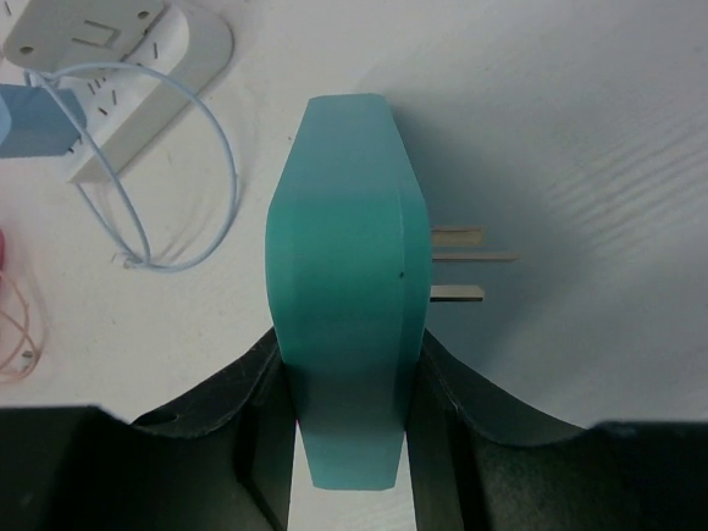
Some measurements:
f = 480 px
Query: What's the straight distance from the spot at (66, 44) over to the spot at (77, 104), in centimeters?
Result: 6.1 cm
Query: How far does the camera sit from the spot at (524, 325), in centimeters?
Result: 17.6 cm
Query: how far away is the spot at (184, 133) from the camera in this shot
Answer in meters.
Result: 0.279 m
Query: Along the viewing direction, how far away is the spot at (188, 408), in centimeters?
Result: 7.8 cm
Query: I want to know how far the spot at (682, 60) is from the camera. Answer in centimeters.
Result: 14.7 cm
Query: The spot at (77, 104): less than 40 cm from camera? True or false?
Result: true
